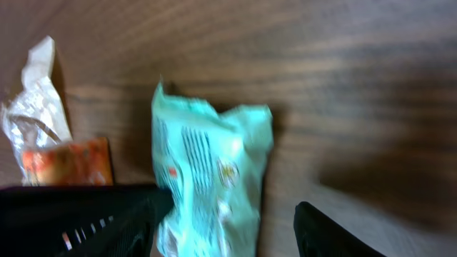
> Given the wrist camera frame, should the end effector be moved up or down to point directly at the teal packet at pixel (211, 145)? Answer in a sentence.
Head up to aim at the teal packet.
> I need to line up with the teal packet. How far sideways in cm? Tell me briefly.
About 0.7 centimetres to the left.
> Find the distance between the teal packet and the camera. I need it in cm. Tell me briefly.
10.3 centimetres.
